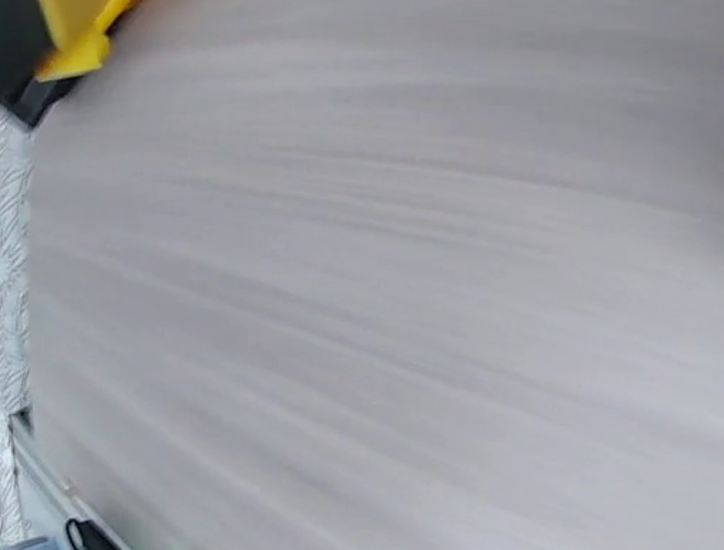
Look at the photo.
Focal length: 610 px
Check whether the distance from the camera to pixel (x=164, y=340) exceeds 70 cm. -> Nope
